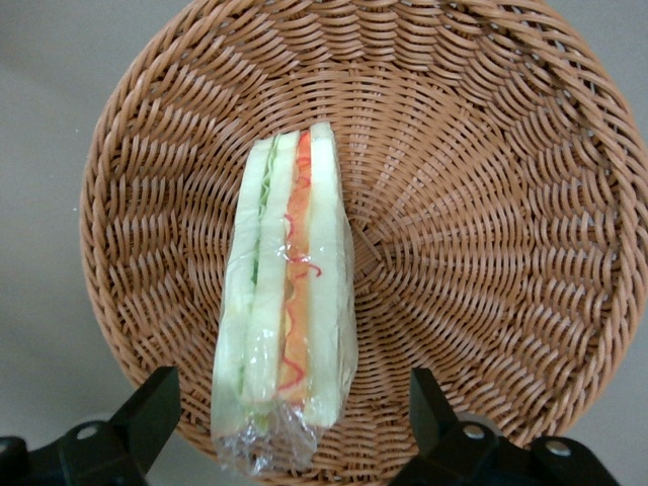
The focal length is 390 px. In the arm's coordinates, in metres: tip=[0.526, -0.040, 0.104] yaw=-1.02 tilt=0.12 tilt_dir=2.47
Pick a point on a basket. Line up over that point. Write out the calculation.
Basket: at (487, 244)
Where the gripper would land: (297, 374)
Offset right in the picture ~ 0.098 m
Offset up in the picture ~ 0.038 m
Picture right, in the arm's axes = (cos(yaw), sin(yaw)) = (cos(-1.02), sin(-1.02)) = (0.523, -0.852)
Picture up, in the arm's axes = (-sin(yaw), cos(yaw)) = (0.852, 0.523)
Move = offset right * picture right + offset up * picture up = 0.098 * (0.523, -0.852) + 0.038 * (0.852, 0.523) = (0.084, -0.064) m
New position = tip + move = (0.526, -0.040) + (0.084, -0.064) = (0.610, -0.104) m
Distance to move = sqrt(0.084**2 + (-0.064)**2) = 0.106 m
Lined up before the move (within 0.02 m)? 0.106 >= 0.02, so no
